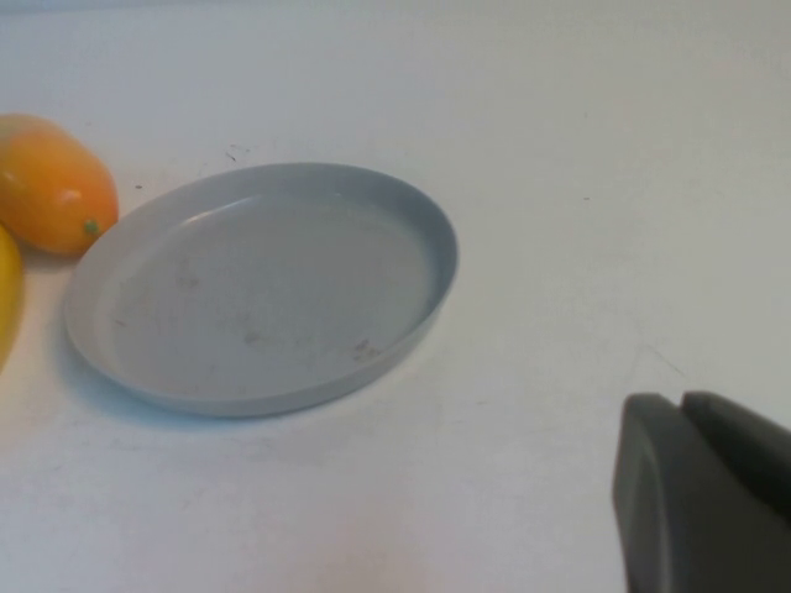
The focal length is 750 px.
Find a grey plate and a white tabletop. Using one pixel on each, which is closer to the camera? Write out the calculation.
Grey plate: pixel (427, 247), depth ≈ 40.0 cm
White tabletop: pixel (556, 100), depth ≈ 52.5 cm
Depths: 40.0 < 52.5
Answer: grey plate
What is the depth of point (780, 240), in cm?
38.8
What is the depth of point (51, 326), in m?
0.387
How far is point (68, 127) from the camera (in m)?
0.560
